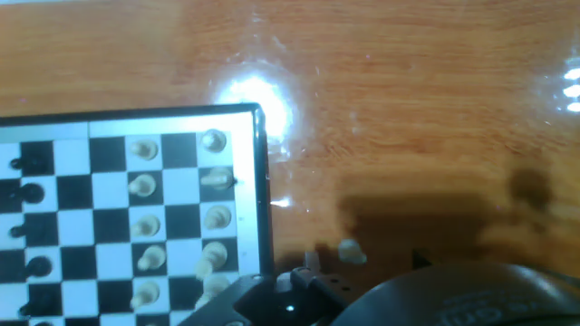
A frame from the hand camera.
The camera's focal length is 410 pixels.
Could you estimate how far the surface at (x=468, y=141) is from the camera? In inches, please. Use a full sentence. Along the camera's viewing axis, the surface at (x=468, y=141) is 10.9in out.
From where this photo was taken, how far away is the surface at (x=478, y=225)? In inches, please. Use a full sentence. The range from the camera to the surface at (x=478, y=225) is 10.9in.
Using depth, how far is the surface at (x=129, y=225) from the surface at (x=332, y=253)? In inches, please. Use a full sentence. As the crow flies, the surface at (x=129, y=225) to the surface at (x=332, y=253) is 5.3in.
The surface at (x=478, y=225) from the surface at (x=468, y=141), distance? In inches, please. Use a full sentence. The segment joining the surface at (x=478, y=225) and the surface at (x=468, y=141) has a length of 2.2in.
Depth estimate for the surface at (x=332, y=253), please. In inches, please. Use a full sentence. The estimated depth of the surface at (x=332, y=253) from the camera is 10.9in.
How far back from the lens is the surface at (x=129, y=225)? In inches, please. Use a full sentence. The estimated depth of the surface at (x=129, y=225) from the camera is 10.4in.
